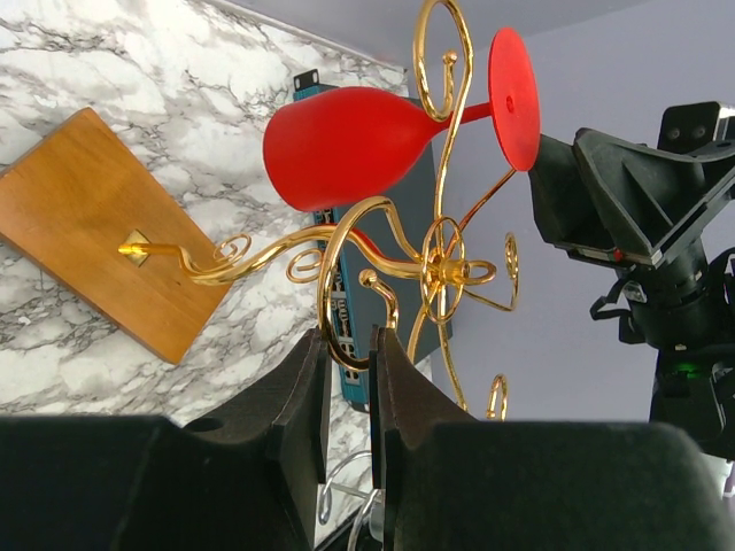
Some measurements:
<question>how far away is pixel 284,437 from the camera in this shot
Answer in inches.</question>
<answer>2.5 in</answer>
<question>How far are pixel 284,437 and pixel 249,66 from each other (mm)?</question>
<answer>568 mm</answer>
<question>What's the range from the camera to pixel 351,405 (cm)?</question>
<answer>68.8 cm</answer>
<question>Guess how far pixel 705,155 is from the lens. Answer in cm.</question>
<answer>26.9 cm</answer>
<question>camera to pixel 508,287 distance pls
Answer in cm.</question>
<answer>81.9 cm</answer>
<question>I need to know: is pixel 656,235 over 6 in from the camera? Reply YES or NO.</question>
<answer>YES</answer>
